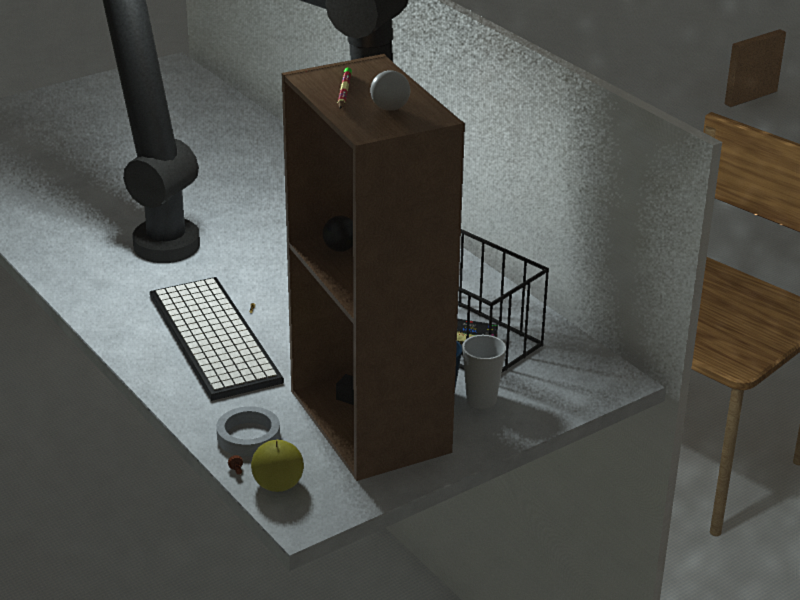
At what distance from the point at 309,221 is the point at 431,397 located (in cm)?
34.0

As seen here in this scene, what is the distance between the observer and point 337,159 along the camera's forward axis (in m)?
2.465

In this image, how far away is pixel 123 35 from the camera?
281.7 centimetres

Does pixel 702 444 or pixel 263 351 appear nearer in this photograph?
pixel 263 351

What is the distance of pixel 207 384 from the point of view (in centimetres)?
265.9

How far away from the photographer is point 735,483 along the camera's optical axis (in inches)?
155.81

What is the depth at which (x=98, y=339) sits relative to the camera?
279.5cm

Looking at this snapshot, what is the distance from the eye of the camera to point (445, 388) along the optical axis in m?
2.455

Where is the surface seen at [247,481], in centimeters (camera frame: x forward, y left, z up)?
(246.4, 23.9, -28.4)

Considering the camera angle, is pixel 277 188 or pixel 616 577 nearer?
pixel 616 577

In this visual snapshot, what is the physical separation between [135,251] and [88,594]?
0.964m

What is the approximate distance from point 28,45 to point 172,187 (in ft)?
11.569

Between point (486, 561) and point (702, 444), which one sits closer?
point (486, 561)

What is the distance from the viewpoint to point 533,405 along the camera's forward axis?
264.4 cm

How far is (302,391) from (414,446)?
262 mm

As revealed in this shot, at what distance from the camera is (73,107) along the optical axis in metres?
3.593

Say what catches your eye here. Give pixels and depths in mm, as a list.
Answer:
- block (345, 389): 2614 mm
- keyboard (215, 338): 2771 mm

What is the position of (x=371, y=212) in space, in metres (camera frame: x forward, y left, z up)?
(2.222, 0.040, 0.124)
